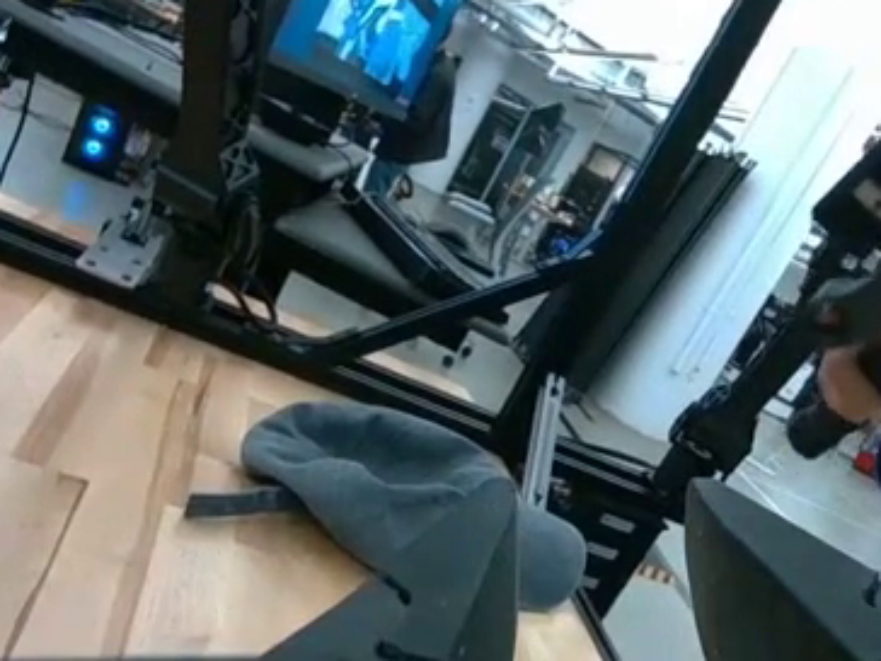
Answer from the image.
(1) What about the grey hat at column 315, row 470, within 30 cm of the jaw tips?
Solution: No.
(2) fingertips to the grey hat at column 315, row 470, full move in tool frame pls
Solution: Left by 14.1 cm / down by 15.7 cm / forward by 31.9 cm.
